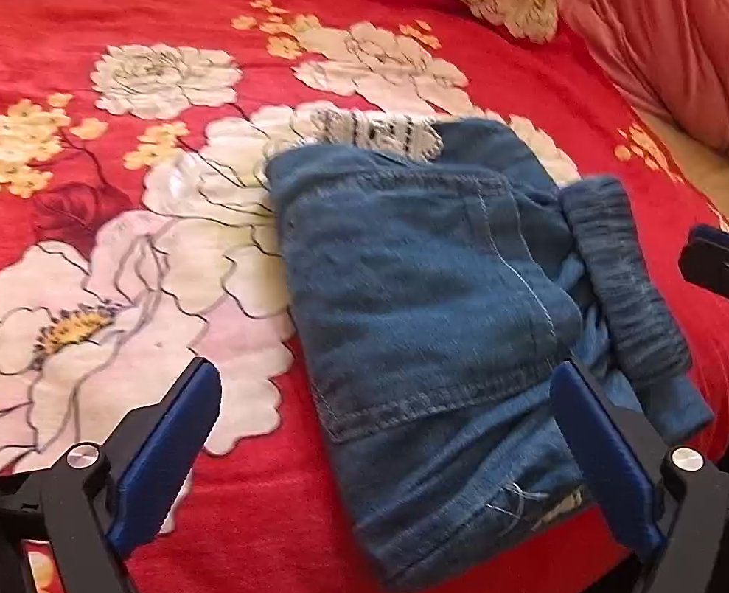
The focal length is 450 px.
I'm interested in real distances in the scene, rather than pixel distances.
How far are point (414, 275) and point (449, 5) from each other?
1.608 ft

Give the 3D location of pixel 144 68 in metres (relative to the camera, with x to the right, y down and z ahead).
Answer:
(-0.159, -0.157, 0.267)

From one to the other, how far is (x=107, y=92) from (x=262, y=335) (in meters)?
0.209

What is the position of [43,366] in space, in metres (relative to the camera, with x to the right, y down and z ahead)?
(-0.116, 0.029, 0.135)

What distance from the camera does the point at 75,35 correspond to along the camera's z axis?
26.9cm

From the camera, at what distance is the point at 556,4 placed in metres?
0.468

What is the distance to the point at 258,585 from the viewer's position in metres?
0.115

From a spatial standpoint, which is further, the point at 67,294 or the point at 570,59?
the point at 570,59

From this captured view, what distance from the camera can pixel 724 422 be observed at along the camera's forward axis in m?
0.219

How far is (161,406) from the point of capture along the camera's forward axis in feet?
0.311

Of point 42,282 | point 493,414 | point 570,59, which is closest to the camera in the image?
point 493,414

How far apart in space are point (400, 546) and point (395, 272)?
0.090 m

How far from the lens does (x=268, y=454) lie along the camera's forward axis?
0.140m

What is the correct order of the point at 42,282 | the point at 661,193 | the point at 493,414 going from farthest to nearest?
1. the point at 661,193
2. the point at 42,282
3. the point at 493,414

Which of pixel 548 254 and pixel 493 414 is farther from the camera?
pixel 548 254

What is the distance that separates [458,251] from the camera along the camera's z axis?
168 mm

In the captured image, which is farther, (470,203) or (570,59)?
(570,59)

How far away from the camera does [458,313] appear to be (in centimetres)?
15.1

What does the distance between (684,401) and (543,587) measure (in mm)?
109

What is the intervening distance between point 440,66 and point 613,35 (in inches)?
14.23

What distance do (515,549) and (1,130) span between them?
33.8 cm

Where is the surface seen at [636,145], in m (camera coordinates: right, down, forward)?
(0.295, -0.157, 0.409)

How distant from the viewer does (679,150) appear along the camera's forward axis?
1.644ft
